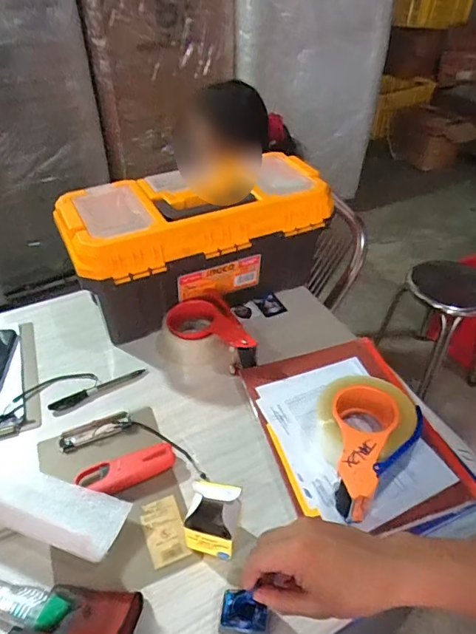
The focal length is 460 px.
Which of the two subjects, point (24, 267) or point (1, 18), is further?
point (24, 267)

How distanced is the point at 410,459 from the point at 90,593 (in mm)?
395

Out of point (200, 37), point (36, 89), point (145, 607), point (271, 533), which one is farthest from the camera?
point (200, 37)

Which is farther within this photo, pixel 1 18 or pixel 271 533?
pixel 1 18

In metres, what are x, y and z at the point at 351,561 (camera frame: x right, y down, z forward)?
(0.095, 0.204, 0.383)

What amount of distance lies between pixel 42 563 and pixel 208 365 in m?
0.339

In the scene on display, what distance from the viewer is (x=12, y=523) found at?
50.4 cm

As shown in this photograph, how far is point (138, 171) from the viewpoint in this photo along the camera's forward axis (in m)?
2.025

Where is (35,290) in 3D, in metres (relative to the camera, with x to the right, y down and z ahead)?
(-0.958, -0.124, 2.179)

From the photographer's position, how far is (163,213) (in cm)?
70.2

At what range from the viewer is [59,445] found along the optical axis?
61.4 cm

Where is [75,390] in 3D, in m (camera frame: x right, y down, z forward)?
(-0.241, 0.109, 0.683)

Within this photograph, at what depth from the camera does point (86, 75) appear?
1.821 m

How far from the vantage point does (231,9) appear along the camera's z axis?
6.388ft

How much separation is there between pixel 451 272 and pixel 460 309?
0.944 ft

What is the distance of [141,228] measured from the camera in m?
0.676

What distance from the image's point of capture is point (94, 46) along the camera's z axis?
175.8 centimetres

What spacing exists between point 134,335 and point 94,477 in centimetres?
25.7

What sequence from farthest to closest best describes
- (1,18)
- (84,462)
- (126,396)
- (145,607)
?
(1,18)
(126,396)
(84,462)
(145,607)

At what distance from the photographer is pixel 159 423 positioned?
25.54 inches

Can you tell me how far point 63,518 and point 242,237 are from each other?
0.450m

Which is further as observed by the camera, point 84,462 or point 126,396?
point 126,396

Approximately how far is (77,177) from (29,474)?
164.0cm
